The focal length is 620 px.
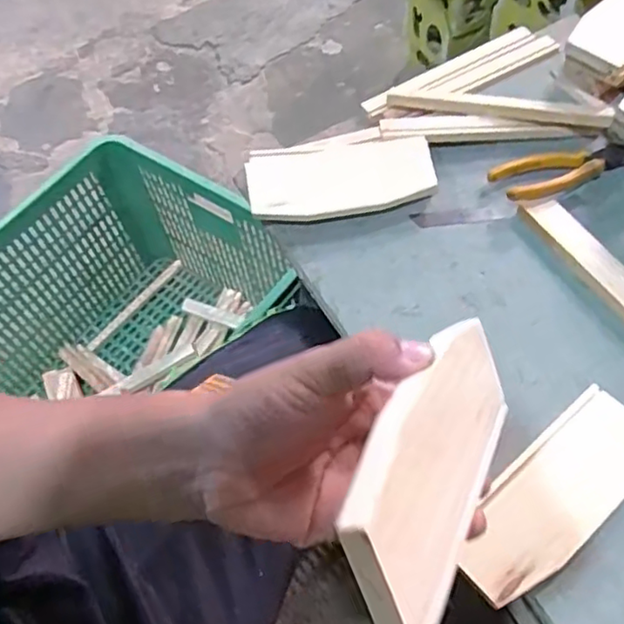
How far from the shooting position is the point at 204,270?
1120mm

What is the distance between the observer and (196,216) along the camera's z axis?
0.984 metres

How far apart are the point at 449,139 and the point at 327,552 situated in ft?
1.912

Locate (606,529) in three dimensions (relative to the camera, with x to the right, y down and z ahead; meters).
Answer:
(0.210, 0.155, 0.442)

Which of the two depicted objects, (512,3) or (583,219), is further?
(512,3)

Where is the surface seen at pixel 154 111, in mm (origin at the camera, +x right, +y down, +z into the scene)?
(-363, -461, 1437)

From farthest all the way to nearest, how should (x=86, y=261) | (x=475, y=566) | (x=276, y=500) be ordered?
(x=86, y=261) > (x=475, y=566) > (x=276, y=500)

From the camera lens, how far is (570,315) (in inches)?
20.89

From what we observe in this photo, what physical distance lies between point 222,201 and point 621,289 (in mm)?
551

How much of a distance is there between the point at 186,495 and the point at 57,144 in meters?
1.367

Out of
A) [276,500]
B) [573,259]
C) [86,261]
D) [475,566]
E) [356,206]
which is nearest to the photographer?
[276,500]

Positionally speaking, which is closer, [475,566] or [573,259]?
[475,566]

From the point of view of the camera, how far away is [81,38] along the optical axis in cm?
159.2

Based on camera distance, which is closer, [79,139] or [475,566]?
[475,566]

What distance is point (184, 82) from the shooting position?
1.460m

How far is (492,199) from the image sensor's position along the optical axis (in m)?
0.619

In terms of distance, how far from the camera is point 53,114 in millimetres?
1497

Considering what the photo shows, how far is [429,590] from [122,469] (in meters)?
0.154

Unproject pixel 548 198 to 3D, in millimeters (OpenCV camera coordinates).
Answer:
(230, -110, 604)

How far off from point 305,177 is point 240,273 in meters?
0.437

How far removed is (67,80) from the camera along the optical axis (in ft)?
4.986

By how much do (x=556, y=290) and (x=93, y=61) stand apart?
1438 millimetres

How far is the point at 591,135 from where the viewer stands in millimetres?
642
